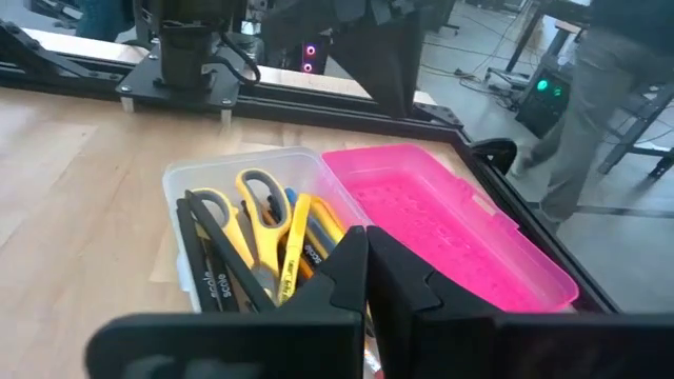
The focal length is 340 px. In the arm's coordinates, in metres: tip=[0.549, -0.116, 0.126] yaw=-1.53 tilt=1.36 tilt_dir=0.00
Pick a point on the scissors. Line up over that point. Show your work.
Scissors: pixel (268, 232)
Going straight down, the gripper lands: below the image
Error right in the image ~ -0.041 m
Error up in the image ~ 0.111 m
Image right, in the arm's axes = (cos(yaw), sin(yaw)) = (cos(-1.53), sin(-1.53)) = (0.041, -0.999)
Image up, in the arm's axes = (-sin(yaw), cos(yaw)) = (0.999, 0.041)
Move = error right * image right + error up * image up = -0.041 * (0.041, -0.999) + 0.111 * (0.999, 0.041) = (0.109, 0.046) m
New position = tip + move = (0.549, -0.116) + (0.109, 0.046) = (0.658, -0.070) m
Length of the move = sqrt(0.109**2 + 0.046**2) = 0.118 m
Already lined up (within 0.02 m)? 0.118 >= 0.02, so no
